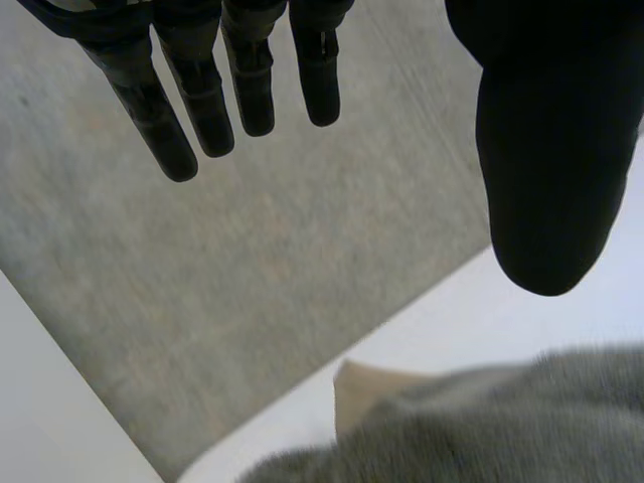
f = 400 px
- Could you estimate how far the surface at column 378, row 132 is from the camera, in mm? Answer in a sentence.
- From the viewpoint of this photo, the surface at column 378, row 132 is 547 millimeters away.
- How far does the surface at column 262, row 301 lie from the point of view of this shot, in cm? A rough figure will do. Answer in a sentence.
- From the viewpoint of this photo, the surface at column 262, row 301 is 52 centimeters away.
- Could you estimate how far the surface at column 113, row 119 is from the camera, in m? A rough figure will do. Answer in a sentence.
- The surface at column 113, row 119 has a depth from the camera of 0.47 meters.
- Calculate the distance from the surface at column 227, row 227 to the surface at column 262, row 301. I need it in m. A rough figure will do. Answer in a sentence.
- The vector from the surface at column 227, row 227 to the surface at column 262, row 301 has a length of 0.10 meters.
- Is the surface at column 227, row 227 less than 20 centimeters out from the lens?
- nope
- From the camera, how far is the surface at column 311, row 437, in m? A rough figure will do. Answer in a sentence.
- Seen from the camera, the surface at column 311, row 437 lies at a depth of 0.40 meters.
